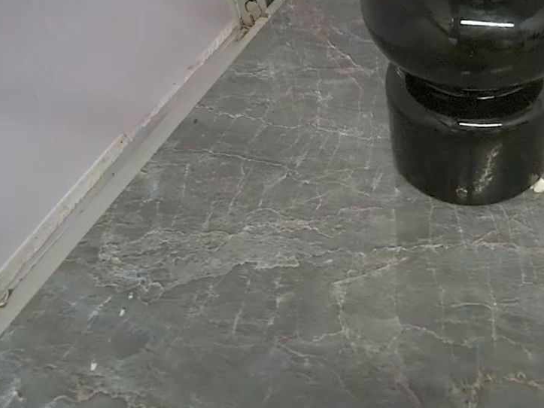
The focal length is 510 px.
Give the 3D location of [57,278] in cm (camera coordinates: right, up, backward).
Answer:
(-9.3, -3.3, -29.1)

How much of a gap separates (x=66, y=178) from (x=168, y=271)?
0.379ft

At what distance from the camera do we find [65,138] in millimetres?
354

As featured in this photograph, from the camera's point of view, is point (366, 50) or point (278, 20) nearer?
point (366, 50)

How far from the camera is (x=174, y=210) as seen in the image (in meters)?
0.301

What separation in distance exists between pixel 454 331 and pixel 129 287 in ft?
0.502

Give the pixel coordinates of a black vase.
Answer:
(473, 10)

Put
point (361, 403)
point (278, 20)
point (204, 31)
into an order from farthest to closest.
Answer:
point (204, 31)
point (278, 20)
point (361, 403)

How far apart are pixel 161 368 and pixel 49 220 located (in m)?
0.136

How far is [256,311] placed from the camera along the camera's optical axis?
0.806 ft

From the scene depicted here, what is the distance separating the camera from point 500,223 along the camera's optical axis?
0.237 meters

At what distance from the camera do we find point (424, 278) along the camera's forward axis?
23.0cm

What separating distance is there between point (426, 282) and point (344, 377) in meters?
0.054

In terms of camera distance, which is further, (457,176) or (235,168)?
(235,168)

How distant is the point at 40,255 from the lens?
305 millimetres

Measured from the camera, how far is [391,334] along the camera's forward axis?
218mm

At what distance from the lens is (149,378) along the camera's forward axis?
0.788 ft

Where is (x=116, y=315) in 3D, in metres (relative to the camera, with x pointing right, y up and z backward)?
(-0.063, -0.047, -0.266)
